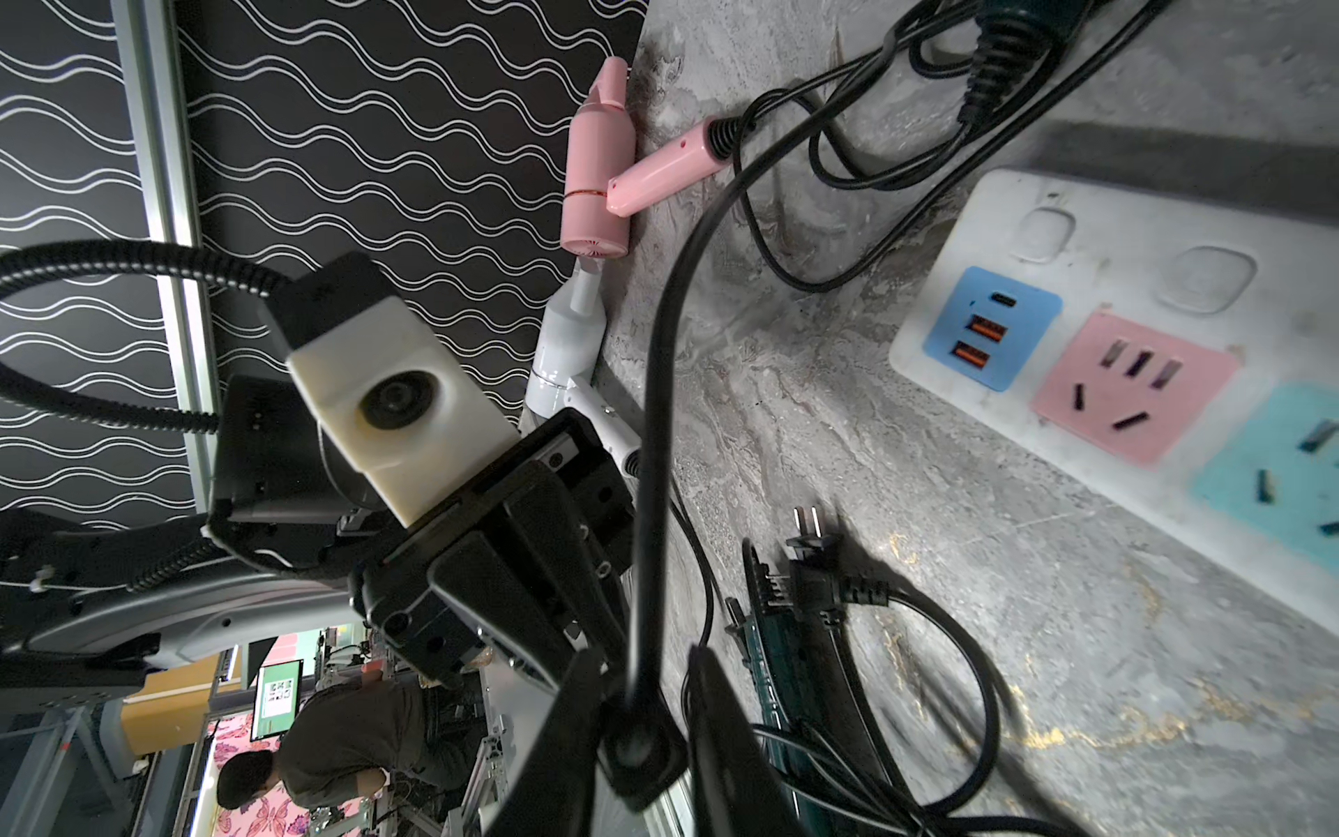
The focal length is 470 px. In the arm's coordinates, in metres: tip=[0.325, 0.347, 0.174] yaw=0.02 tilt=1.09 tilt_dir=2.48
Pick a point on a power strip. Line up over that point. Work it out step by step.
Power strip: at (1169, 388)
Spot straight below the gripper: (1010, 583)
Offset right in the picture: about 0.053 m
Offset up in the picture: about 0.062 m
Picture right, in the arm's axes = (cos(yaw), sin(yaw)) = (cos(0.02), sin(0.02)) = (1.000, 0.020)
Picture up, in the arm's axes = (-sin(yaw), cos(yaw)) = (-0.020, 1.000)
Move = offset right * picture right + offset up * picture up = 0.053 * (1.000, 0.020) + 0.062 * (-0.020, 1.000) = (0.052, 0.063) m
New position = tip + move = (0.325, 0.347) + (0.052, 0.063) = (0.377, 0.410) m
Length of the move = sqrt(0.052^2 + 0.063^2) = 0.082 m
Lined up before the move (within 0.02 m)? 0.082 >= 0.02, so no
